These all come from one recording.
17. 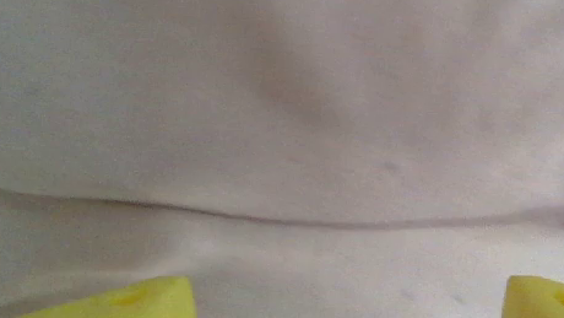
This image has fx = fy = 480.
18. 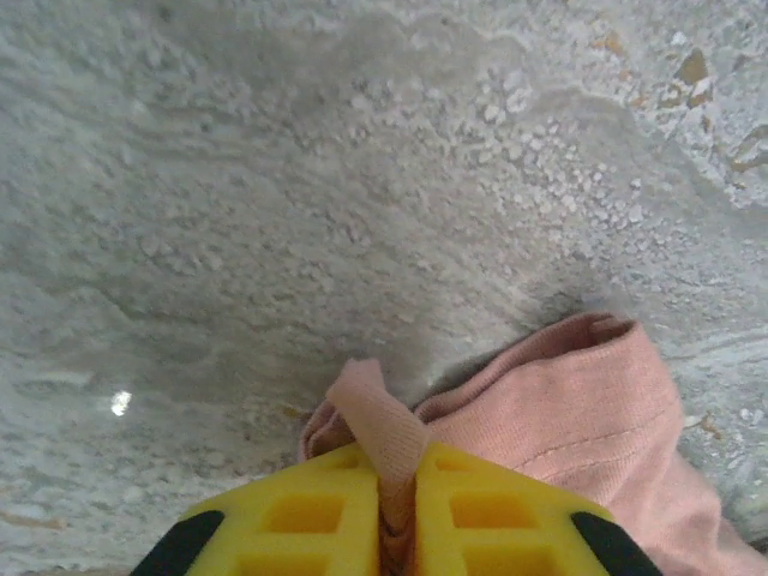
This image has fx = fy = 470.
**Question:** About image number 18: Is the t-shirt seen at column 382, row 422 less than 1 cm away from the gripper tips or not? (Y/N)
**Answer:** N.

